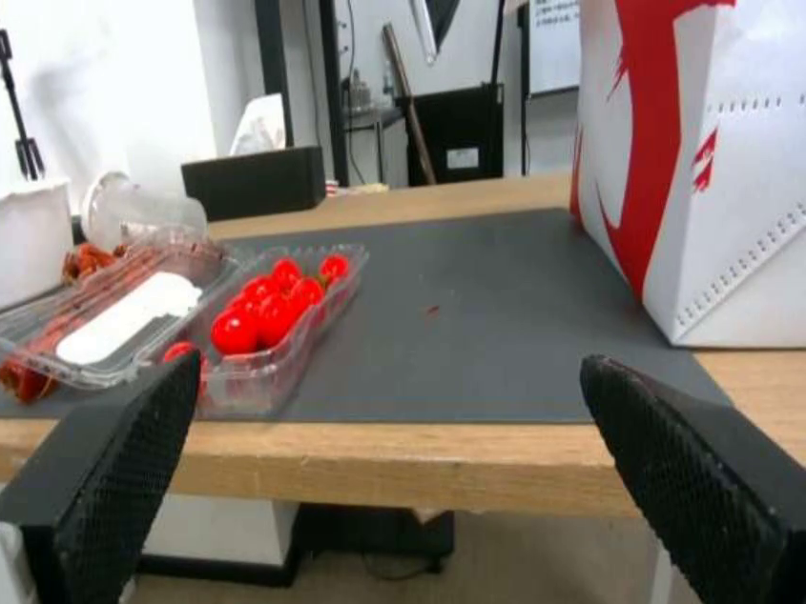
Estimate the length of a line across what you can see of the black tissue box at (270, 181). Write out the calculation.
Real span ≈ 24.1 cm
Opposite edges: (187, 194), (324, 174)
Apparent span = √((324 − 187)² + (194 − 174)²) = 138 px
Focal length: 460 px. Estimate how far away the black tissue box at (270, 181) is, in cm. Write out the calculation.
Depth = focal length × real span / apparent span = 460 × 24.1 / 138 = 80.3 cm
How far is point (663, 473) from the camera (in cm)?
9.3
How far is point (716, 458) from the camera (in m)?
0.080
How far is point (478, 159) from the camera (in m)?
2.635
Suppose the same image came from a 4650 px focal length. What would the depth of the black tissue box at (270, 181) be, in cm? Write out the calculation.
Depth = focal length × real span / apparent span = 4650 × 24.1 / 138 = 812.1 cm
